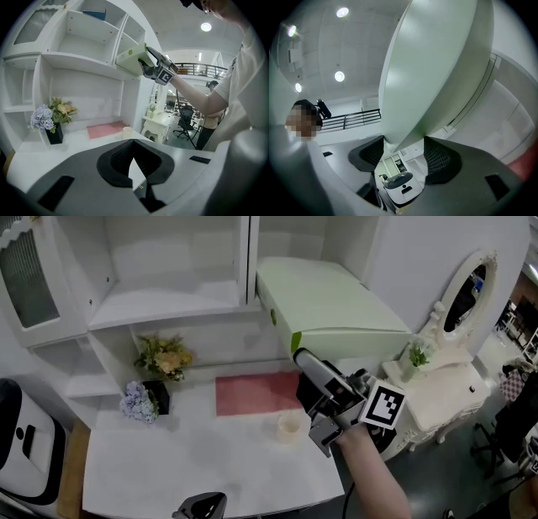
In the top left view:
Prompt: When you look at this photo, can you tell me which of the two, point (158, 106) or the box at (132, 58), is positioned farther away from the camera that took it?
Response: Point (158, 106) is further.

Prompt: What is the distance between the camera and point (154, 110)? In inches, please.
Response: Close to 45.1 in.

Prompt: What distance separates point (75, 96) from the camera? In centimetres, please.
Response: Somewhere near 40.6 cm.

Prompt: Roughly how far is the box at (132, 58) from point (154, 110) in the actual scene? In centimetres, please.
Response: Close to 100.3 cm.

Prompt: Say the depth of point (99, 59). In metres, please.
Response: Maybe 0.451 m.

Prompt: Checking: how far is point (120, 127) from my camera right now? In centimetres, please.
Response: Maybe 62.0 cm.

